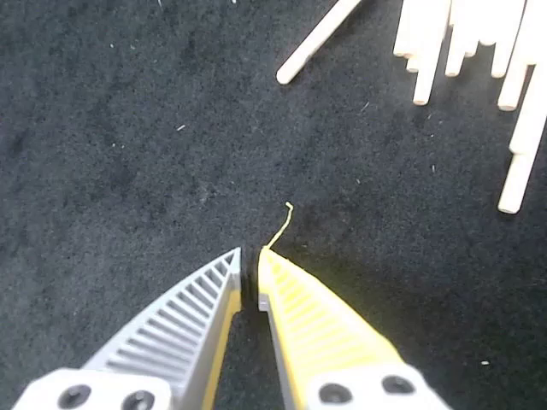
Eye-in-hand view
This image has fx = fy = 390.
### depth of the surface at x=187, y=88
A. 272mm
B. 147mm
B

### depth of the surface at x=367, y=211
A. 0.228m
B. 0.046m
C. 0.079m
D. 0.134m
D

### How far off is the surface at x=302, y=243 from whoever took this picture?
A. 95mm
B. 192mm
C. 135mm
C

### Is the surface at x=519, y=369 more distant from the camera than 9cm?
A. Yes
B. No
A

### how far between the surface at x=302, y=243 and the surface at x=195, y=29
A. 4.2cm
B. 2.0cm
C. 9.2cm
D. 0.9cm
C

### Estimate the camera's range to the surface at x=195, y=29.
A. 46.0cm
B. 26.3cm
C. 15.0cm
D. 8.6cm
C

